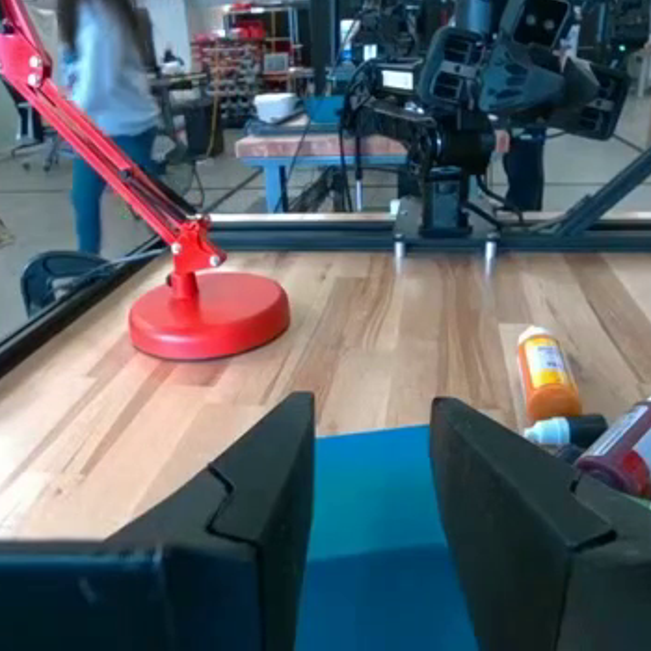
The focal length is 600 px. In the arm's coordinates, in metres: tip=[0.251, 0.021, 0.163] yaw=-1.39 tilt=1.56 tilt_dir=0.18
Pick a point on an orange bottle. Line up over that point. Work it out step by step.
Orange bottle: at (551, 389)
Spot straight below the gripper: below the picture
Gap right in the picture ≈ 0.121 m
Gap up in the picture ≈ 0.241 m
Picture right, in the arm's axes = (cos(yaw), sin(yaw)) = (cos(-1.39), sin(-1.39)) = (0.180, -0.984)
Picture up, in the arm's axes = (-sin(yaw), cos(yaw)) = (0.984, 0.180)
Move = gap right · picture right + gap up · picture up = 0.121 · (0.180, -0.984) + 0.241 · (0.984, 0.180) = (0.259, -0.076) m
New position = tip + move = (0.251, 0.021) + (0.259, -0.076) = (0.510, -0.055) m
Distance to move = √(0.259² + (-0.076)²) = 0.270 m
Already lined up (within 0.02 m)? 0.270 ≥ 0.02, so no
